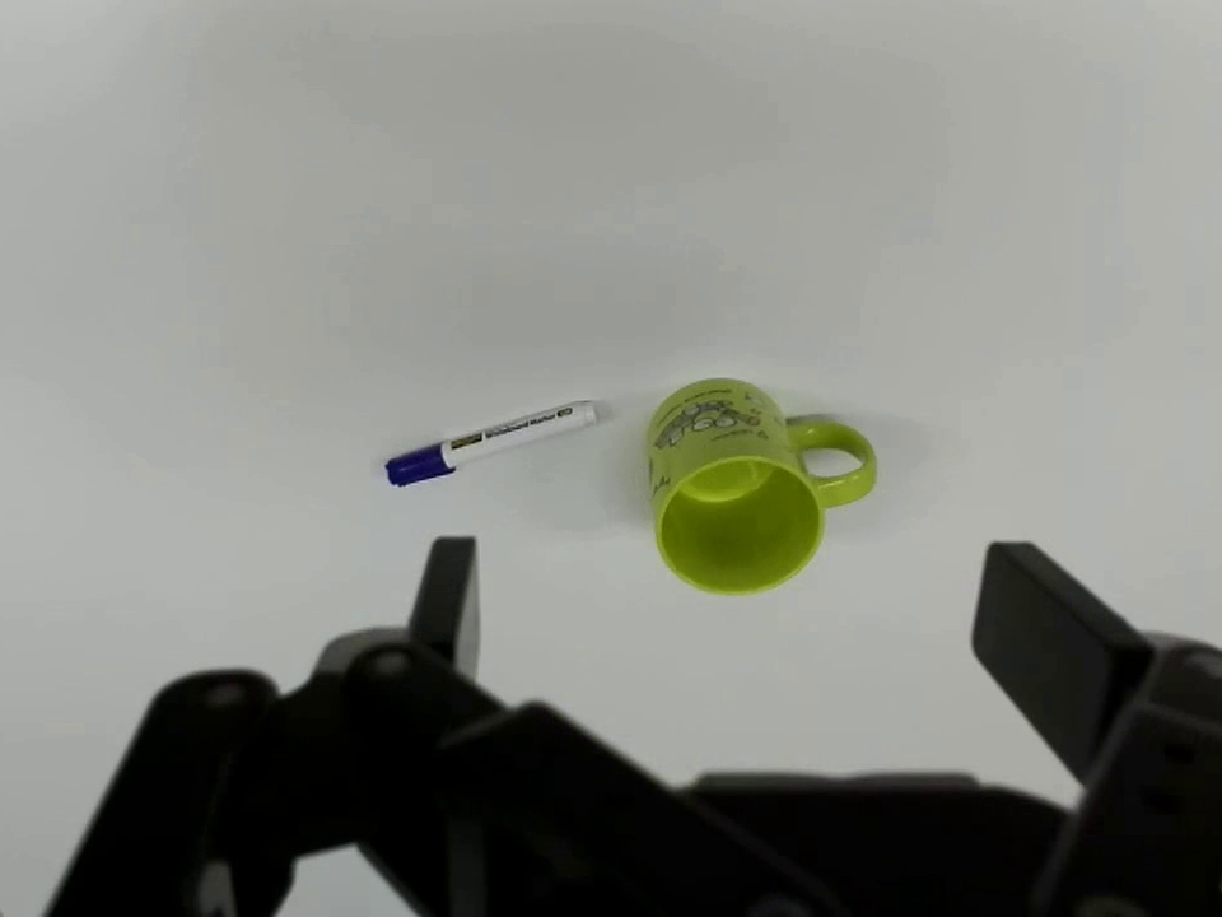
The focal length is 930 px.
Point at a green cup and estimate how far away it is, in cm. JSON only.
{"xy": [737, 498], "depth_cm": 56.1}
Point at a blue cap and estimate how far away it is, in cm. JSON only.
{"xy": [415, 466], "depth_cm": 56.0}
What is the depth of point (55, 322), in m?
0.537
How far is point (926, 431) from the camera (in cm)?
55.6
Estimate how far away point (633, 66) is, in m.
0.463
